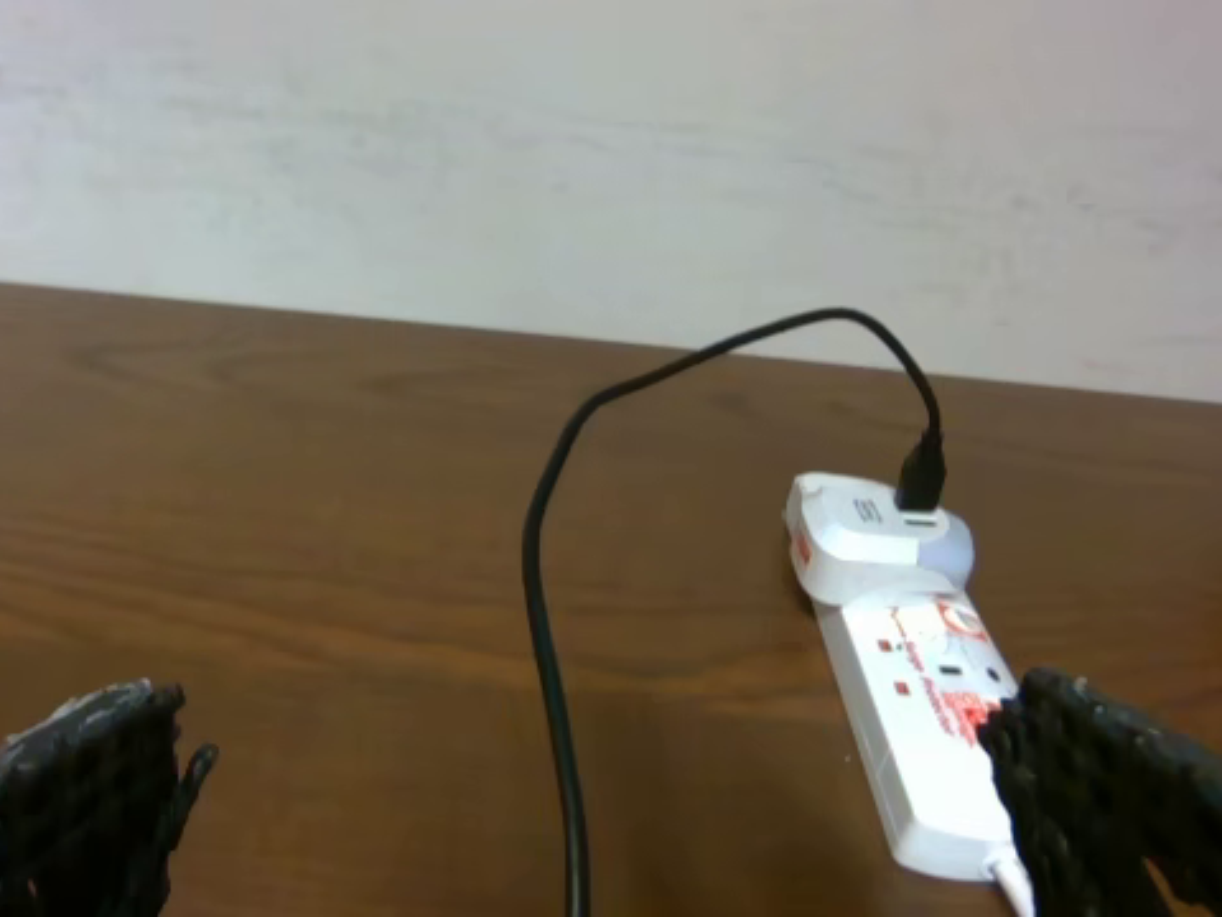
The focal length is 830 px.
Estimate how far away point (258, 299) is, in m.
0.623
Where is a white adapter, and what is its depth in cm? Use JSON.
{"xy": [879, 559], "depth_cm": 33.7}
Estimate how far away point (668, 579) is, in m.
0.388
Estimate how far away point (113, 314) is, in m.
0.592
